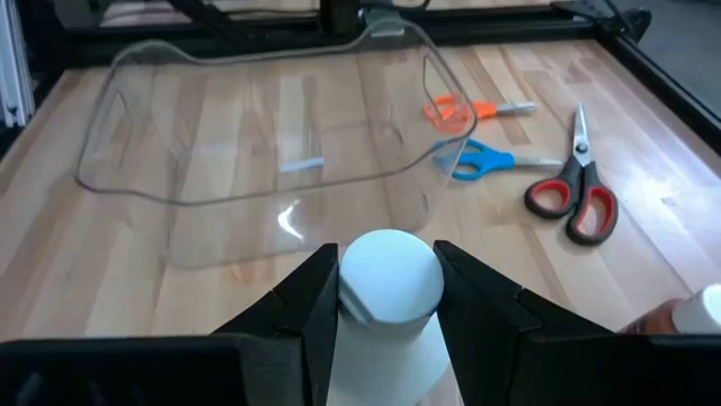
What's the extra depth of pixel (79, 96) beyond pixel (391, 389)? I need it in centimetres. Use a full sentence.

The camera's distance to pixel (79, 96) is greater than its distance to pixel (391, 389) by 31.3 cm.

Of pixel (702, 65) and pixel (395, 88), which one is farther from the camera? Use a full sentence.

Of pixel (395, 88) and pixel (702, 65), the camera is farther from pixel (702, 65).

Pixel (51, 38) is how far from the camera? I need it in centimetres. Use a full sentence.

Relative to the camera, pixel (51, 38) sits at a depth of 43.6 cm.

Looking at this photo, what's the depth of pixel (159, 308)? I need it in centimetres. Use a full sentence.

The estimated depth of pixel (159, 308) from the camera is 26.9 cm.

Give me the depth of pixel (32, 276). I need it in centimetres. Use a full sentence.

From where the picture was taken, pixel (32, 276) is about 28.4 cm away.

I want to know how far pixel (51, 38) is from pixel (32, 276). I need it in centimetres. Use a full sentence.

The vector from pixel (51, 38) to pixel (32, 276) has a length of 31.7 cm.

